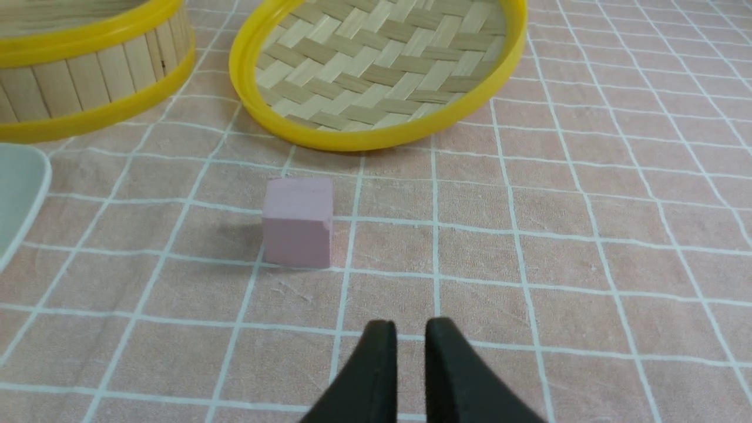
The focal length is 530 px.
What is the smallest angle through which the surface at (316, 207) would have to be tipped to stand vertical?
Approx. 89°

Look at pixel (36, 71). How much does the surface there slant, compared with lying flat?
Approx. 88°

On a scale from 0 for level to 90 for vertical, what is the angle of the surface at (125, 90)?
Approx. 87°

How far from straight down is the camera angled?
Approx. 48°

